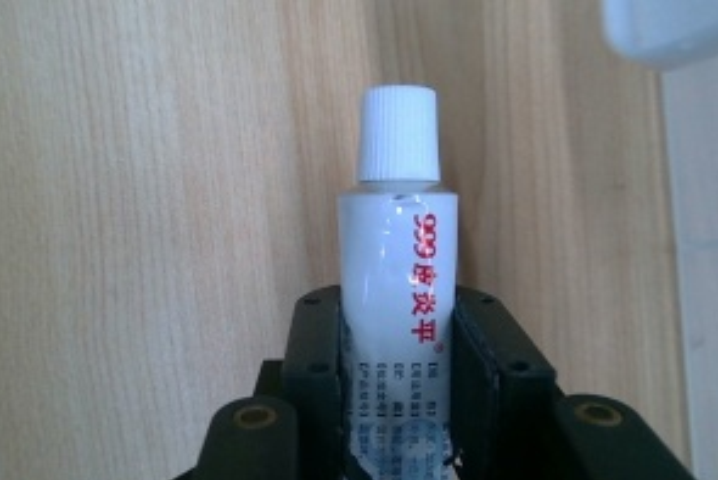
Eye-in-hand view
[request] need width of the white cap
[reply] Best guess: 1.3 cm.
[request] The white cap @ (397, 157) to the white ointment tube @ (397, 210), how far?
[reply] About 1.0 cm apart.
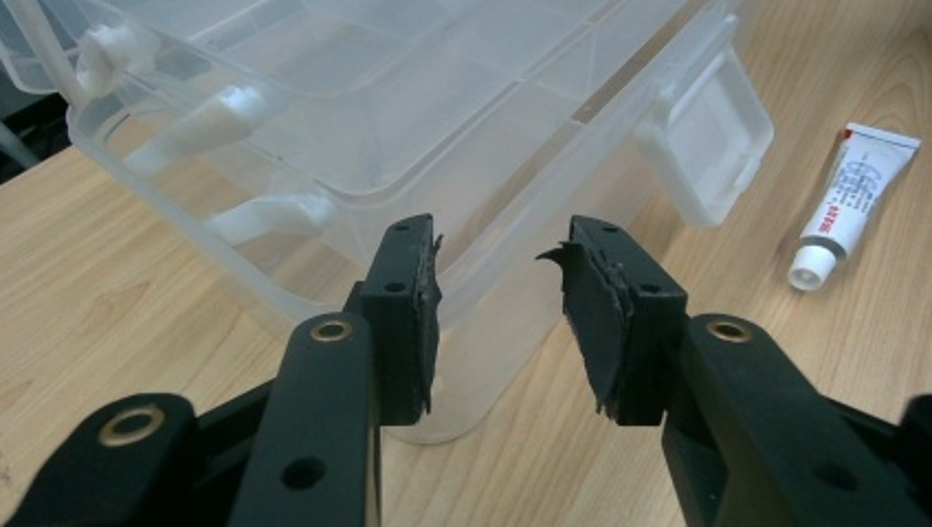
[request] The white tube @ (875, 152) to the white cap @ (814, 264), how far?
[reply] About 10.0 cm apart.
